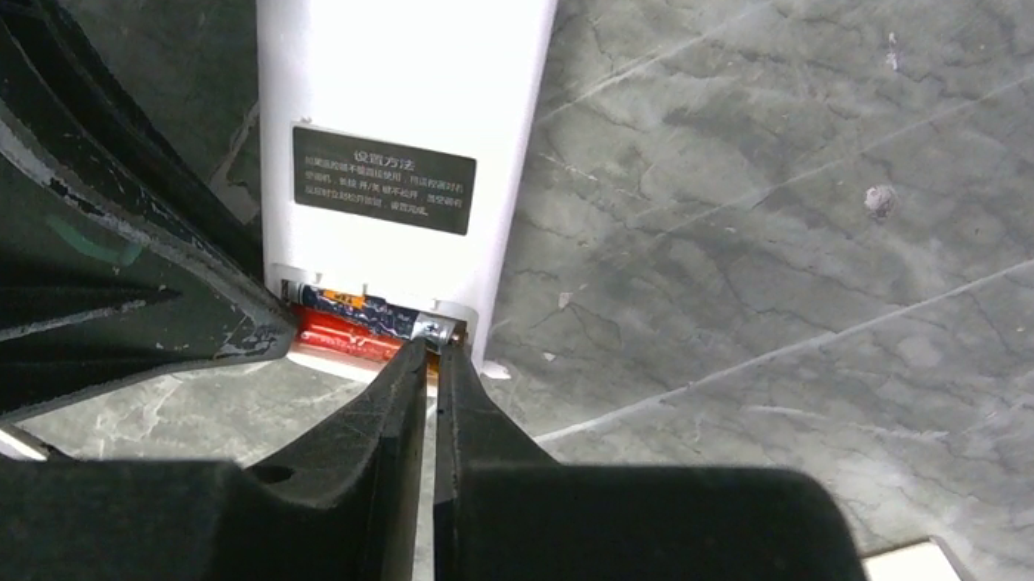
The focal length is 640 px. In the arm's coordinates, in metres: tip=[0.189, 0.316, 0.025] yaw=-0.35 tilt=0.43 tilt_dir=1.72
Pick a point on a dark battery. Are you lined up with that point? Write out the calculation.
Dark battery: at (386, 320)
Going straight down, the gripper lands at: (447, 316)
Offset right in the picture ≈ -0.010 m
Offset up in the picture ≈ 0.008 m
Picture right, in the arm's axes = (cos(yaw), sin(yaw)) = (cos(-0.35), sin(-0.35)) = (0.939, -0.343)
Picture up, in the arm's axes = (-sin(yaw), cos(yaw)) = (0.343, 0.939)
Move = offset right · picture right + offset up · picture up = -0.010 · (0.939, -0.343) + 0.008 · (0.343, 0.939) = (-0.007, 0.011) m
New position = tip + move = (0.189, 0.316) + (-0.007, 0.011) = (0.182, 0.327) m
Length of the move = √((-0.007)² + 0.011²) = 0.013 m
Lined up (within 0.02 m)? 0.013 < 0.02, so yes
